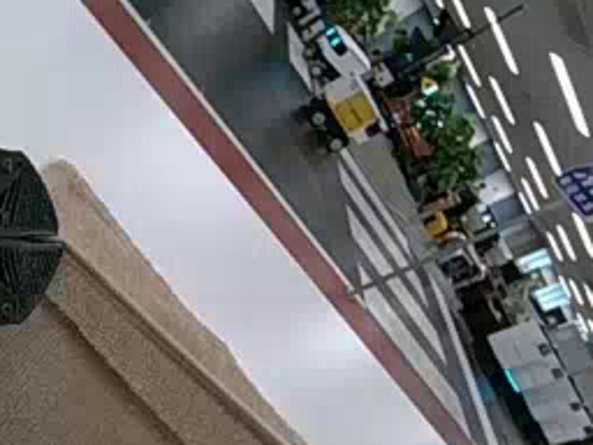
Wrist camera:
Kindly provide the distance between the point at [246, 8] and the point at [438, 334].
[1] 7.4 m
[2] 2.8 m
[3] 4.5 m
3
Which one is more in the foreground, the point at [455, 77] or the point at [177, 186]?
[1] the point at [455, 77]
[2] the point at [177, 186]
2
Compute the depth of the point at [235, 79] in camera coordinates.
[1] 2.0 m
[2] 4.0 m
2
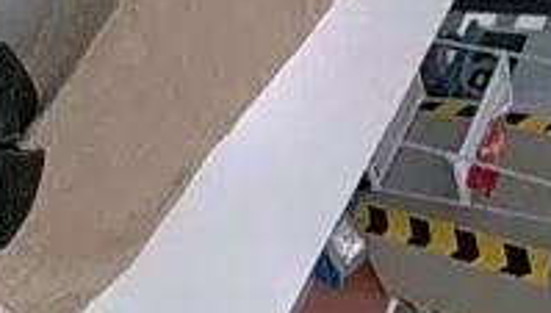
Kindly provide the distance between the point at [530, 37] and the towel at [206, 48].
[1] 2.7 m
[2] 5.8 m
1
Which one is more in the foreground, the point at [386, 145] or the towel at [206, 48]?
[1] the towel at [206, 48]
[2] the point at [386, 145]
1
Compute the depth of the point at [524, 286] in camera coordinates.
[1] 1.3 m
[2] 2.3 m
2
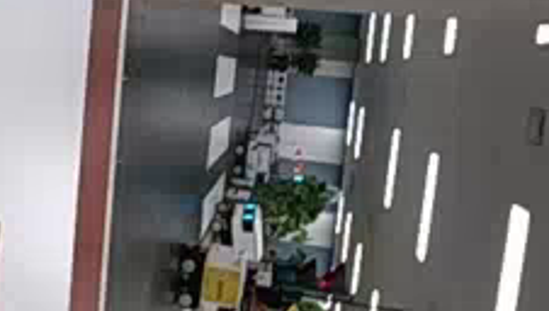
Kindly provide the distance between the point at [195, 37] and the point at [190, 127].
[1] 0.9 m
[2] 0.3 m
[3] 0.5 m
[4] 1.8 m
1
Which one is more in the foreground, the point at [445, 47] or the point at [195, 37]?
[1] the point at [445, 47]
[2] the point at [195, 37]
2
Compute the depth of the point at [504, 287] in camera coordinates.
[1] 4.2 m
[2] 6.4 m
1
